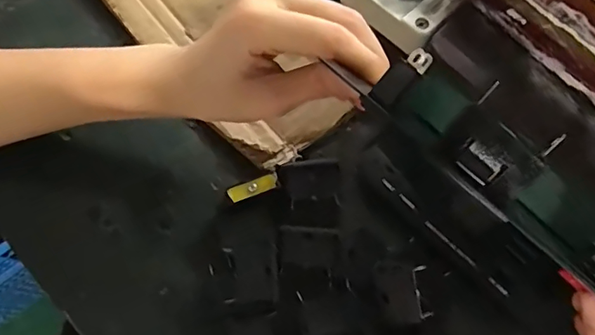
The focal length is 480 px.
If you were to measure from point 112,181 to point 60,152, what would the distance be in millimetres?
39

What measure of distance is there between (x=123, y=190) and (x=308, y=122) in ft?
0.415

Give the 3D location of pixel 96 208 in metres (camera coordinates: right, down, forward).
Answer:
(-0.125, 0.025, 0.301)

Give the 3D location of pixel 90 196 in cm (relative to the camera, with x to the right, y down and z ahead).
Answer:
(-13.0, 1.8, 30.4)

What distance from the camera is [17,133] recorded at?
0.915 ft

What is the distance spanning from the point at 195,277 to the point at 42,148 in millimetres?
132

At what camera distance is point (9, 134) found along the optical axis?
27.7 cm

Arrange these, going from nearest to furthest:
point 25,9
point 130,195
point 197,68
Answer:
1. point 197,68
2. point 130,195
3. point 25,9

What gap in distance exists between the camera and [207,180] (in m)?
0.309

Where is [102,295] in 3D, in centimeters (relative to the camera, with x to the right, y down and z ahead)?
(-11.2, 7.4, 27.9)

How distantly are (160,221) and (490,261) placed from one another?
0.201m

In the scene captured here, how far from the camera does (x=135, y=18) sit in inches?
13.28

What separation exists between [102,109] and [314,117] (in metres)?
0.130

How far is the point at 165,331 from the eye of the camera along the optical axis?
0.271 meters

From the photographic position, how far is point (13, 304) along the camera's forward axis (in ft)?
2.836

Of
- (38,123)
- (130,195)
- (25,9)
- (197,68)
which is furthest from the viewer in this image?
(25,9)

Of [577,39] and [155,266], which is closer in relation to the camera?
[577,39]

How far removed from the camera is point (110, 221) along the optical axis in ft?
0.979

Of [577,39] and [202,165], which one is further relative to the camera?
[202,165]

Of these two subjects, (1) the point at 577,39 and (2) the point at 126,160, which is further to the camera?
(2) the point at 126,160

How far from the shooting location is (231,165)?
313 mm

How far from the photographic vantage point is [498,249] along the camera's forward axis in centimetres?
29.0

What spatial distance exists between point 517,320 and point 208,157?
210 millimetres
